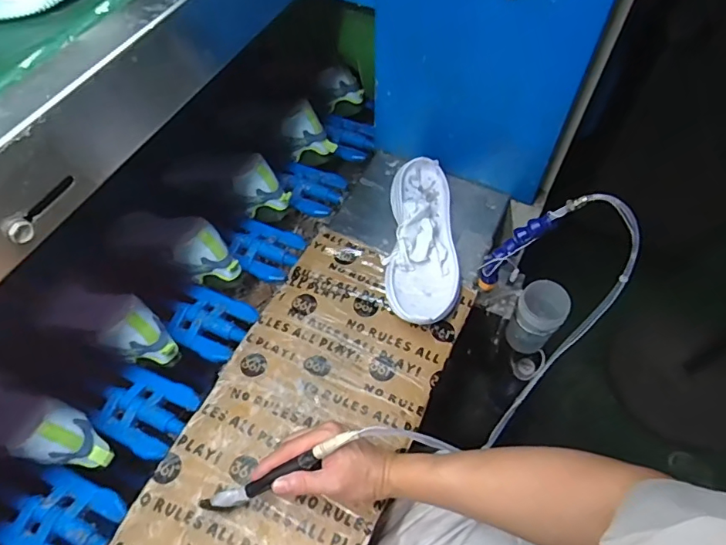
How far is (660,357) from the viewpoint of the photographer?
1.51 m

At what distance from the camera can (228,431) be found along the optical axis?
0.60m

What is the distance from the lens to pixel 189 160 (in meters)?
0.85

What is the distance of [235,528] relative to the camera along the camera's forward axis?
54.1 cm

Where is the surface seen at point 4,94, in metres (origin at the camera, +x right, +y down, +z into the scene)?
(-0.241, -0.120, 0.351)

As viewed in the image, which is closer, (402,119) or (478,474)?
(478,474)

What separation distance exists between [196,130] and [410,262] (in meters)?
0.42

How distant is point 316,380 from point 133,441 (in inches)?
9.48

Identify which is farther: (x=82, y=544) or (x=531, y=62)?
(x=531, y=62)

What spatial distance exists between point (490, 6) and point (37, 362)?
74.9 centimetres

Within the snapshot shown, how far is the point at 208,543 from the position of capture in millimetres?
533

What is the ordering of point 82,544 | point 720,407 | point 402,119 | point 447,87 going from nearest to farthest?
point 82,544, point 447,87, point 402,119, point 720,407

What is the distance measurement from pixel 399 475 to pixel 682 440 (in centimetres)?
146.5

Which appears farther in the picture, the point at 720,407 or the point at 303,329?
the point at 720,407

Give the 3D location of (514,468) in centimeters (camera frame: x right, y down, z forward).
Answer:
(13.9, 17.9, 45.6)

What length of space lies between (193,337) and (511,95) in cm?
55.0

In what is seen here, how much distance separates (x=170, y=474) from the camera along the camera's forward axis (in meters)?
0.57

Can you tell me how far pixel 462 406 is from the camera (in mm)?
1425

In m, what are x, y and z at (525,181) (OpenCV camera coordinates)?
(0.256, -0.143, 0.782)

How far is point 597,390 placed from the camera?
1.28 meters

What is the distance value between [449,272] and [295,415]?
0.915ft

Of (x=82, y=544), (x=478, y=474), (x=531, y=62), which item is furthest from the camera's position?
(x=531, y=62)

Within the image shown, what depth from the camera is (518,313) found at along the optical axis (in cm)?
76.5
